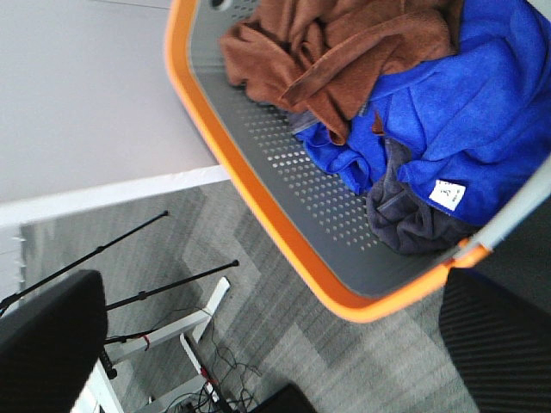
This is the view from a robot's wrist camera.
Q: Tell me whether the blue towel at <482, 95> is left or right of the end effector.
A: right
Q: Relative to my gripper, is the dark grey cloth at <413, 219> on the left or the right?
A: right
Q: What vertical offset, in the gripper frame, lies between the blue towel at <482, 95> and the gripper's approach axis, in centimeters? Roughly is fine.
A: up 2
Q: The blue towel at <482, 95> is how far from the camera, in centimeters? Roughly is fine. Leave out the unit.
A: 35
